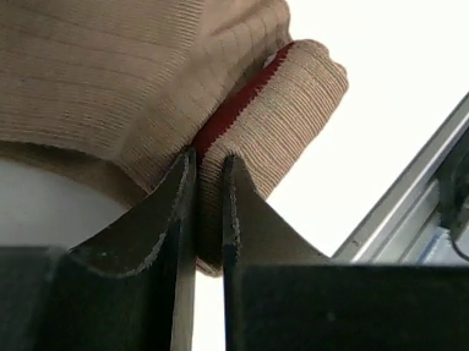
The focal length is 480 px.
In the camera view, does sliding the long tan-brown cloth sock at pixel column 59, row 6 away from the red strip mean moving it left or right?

Left

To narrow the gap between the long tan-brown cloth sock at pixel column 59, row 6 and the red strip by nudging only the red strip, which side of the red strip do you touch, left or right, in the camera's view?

Right

